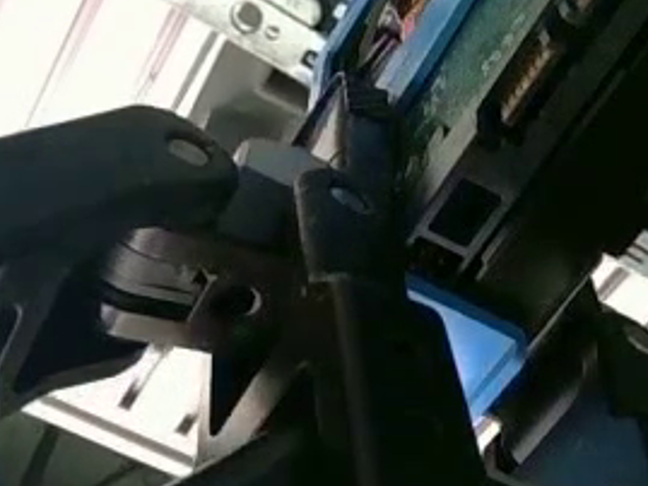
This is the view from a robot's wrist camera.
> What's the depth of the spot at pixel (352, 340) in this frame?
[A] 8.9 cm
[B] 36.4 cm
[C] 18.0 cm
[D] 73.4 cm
A
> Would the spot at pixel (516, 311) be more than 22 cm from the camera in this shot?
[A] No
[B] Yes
A
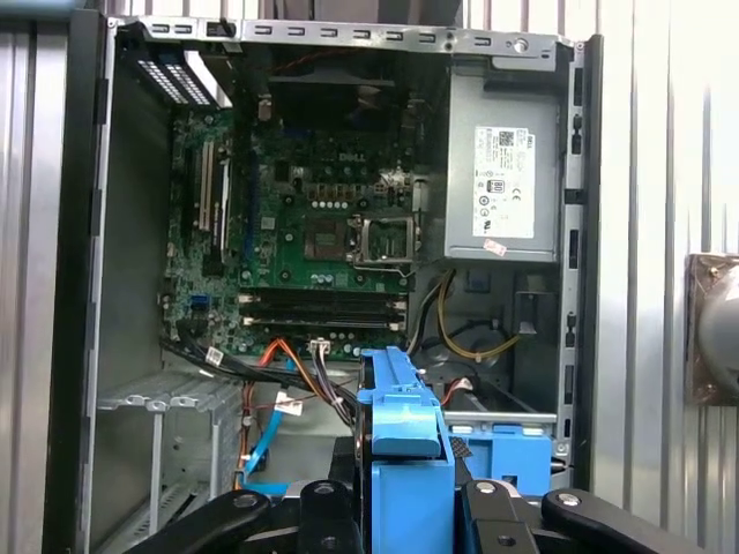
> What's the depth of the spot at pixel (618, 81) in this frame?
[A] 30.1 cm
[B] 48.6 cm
B
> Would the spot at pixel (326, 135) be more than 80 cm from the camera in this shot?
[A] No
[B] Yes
A
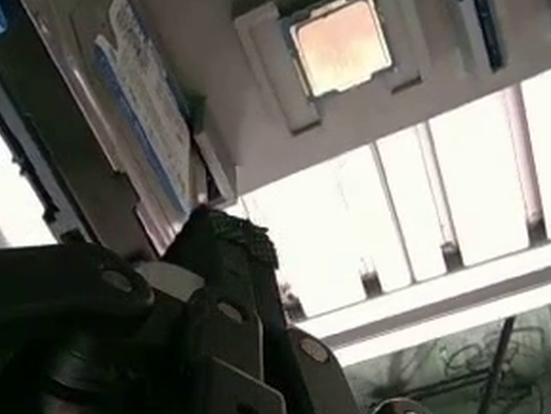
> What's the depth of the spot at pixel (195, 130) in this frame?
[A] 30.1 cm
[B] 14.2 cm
A
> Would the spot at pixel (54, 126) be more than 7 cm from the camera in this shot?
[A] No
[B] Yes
B
